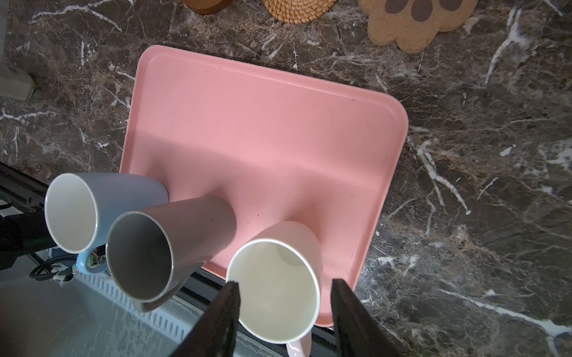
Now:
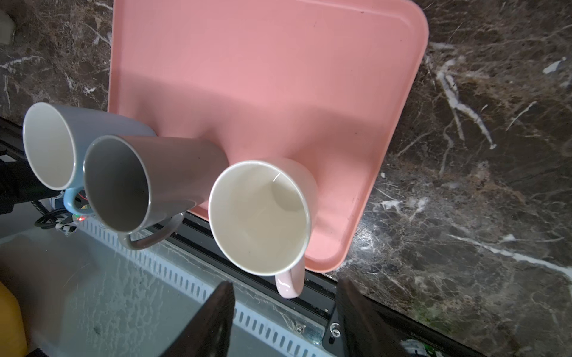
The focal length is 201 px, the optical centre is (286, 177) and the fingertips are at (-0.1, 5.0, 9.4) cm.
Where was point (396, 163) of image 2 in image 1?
[388, 223]
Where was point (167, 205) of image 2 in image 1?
[184, 269]
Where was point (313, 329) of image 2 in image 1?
out of view
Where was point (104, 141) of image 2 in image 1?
[130, 215]
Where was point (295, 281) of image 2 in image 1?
[304, 343]
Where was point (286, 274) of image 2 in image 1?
[297, 340]
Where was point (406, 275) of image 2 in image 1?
[403, 328]
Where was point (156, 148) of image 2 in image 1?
[176, 217]
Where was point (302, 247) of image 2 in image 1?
[314, 314]
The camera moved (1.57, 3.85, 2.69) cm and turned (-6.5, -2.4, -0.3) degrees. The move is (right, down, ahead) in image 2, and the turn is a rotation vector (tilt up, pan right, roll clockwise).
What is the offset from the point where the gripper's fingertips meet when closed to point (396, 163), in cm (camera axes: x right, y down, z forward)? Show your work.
Same point in image 1: (388, 223)
Lens distortion: small, but non-square pixels can throw off triangulation
Depth ≈ 20.7 cm
Right of the camera = (x - centre x) · depth / focal length = (396 - 286) · 20.7 / 201 = 11.3 cm
Down from the camera = (y - centre y) · depth / focal length = (163 - 177) · 20.7 / 201 = -1.4 cm
From the fingertips = (right, down, depth) - fingertips = (11.3, -1.4, 20.7) - (-0.1, 5.0, 9.4) = (11.4, -6.4, 11.3) cm
Would closing now pinch that exact spot? no
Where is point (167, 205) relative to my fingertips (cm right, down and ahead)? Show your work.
Same point in image 1: (184, 269)
Lens distortion: small, but non-square pixels can throw off triangulation
Depth ≈ 17.9 cm
Right of the camera ≈ -10.6 cm
Down from the camera ≈ 2.3 cm
From the fingertips = (right, down, depth) - fingertips = (-10.6, 2.3, 17.9) - (-0.1, 5.0, 9.4) = (-10.5, -2.7, 8.5) cm
Would closing now pinch that exact spot? no
